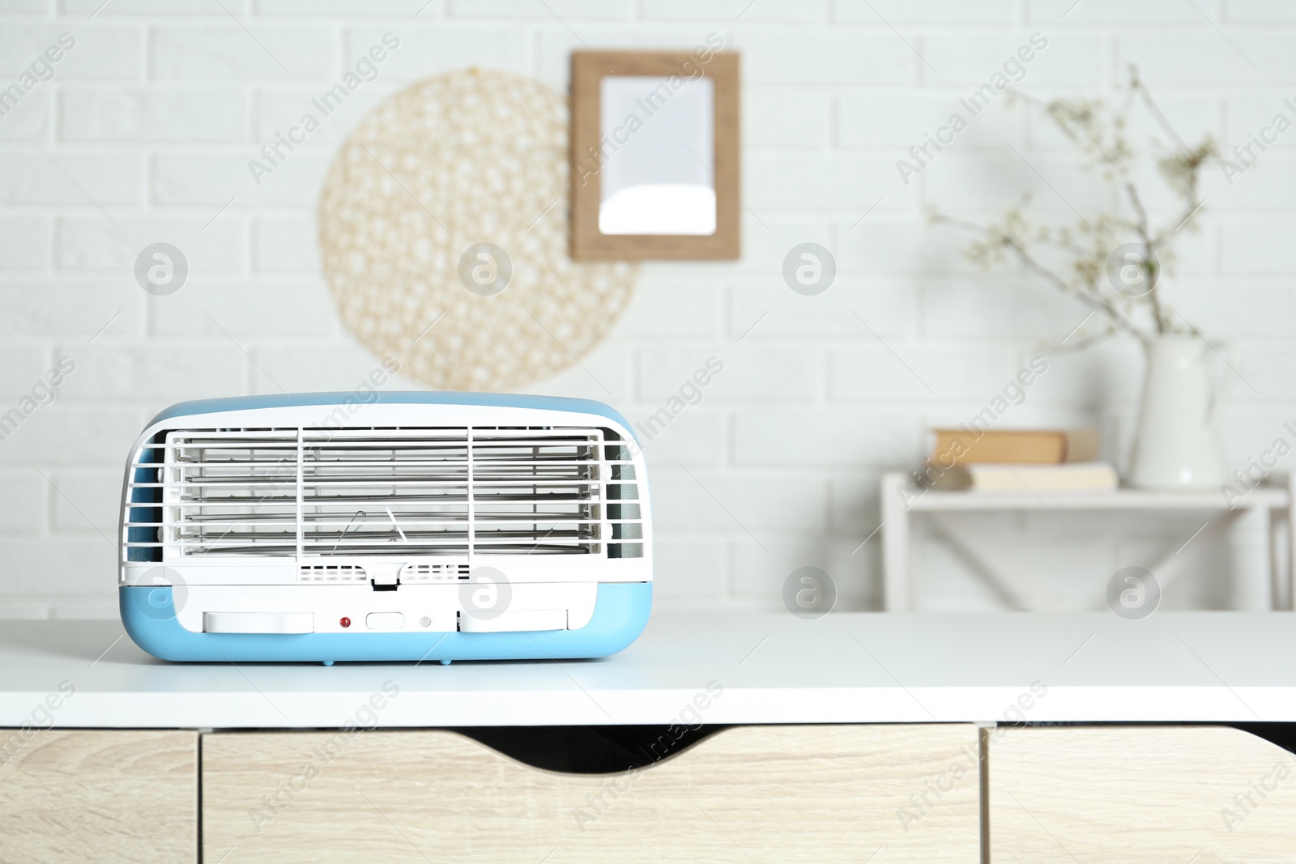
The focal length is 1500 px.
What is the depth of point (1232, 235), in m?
1.54
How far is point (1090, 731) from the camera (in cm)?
83.7
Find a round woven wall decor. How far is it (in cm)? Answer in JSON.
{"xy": [464, 236], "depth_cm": 151.8}
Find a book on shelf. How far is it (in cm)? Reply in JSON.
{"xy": [1030, 477], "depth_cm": 138.6}
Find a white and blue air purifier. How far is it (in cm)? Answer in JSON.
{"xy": [384, 531], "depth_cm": 90.9}
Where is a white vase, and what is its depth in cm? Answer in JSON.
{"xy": [1179, 417], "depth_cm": 139.4}
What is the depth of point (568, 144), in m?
1.52
